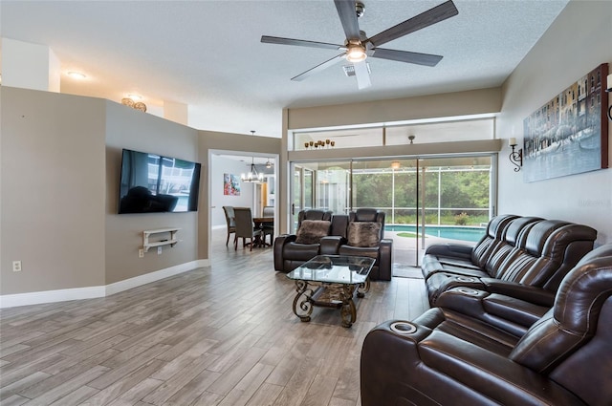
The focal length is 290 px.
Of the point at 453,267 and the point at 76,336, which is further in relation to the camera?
the point at 453,267

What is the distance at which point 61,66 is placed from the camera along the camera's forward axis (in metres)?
4.10

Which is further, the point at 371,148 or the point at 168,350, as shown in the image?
the point at 371,148

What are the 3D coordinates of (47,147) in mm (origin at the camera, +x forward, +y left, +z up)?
(3469, 3083, 661)

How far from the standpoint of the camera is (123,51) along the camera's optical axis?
3.64 meters

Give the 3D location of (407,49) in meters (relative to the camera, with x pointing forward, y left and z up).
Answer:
(3.55, -1.24, 1.88)

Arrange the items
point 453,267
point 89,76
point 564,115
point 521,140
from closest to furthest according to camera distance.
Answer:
point 564,115 → point 453,267 → point 521,140 → point 89,76

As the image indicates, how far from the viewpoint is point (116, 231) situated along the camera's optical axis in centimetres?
388

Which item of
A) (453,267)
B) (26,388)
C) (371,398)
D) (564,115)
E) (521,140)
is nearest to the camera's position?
(371,398)

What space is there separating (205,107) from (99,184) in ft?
9.30

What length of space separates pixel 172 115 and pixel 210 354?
15.5ft

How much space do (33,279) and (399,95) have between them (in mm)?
5834

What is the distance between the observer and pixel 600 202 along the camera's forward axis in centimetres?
216

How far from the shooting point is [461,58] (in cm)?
375

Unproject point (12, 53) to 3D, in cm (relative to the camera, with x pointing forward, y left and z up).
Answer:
(353, 355, 181)

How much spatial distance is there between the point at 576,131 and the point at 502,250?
120cm

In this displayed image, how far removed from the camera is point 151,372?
2.07m

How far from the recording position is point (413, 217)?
5570 mm

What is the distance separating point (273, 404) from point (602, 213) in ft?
8.73

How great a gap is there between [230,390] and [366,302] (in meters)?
2.04

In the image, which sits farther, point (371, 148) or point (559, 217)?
point (371, 148)

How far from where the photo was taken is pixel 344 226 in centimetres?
515

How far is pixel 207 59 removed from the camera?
3846 mm
